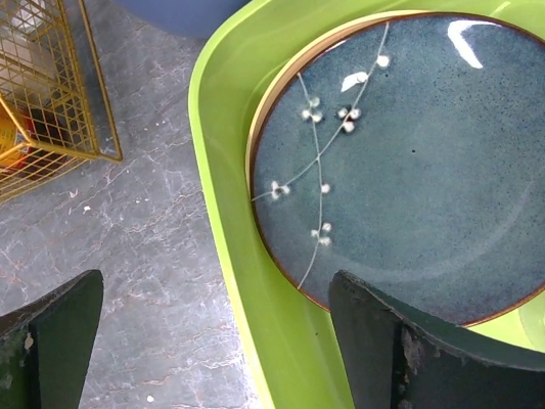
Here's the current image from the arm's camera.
Which direction, right or left, gets the plate near [418, 107] over to the green tray near [286, 332]?
Answer:
left
The direction from the green tray near [286, 332] to the plate near [418, 107] in the image: down or up?
Answer:
up
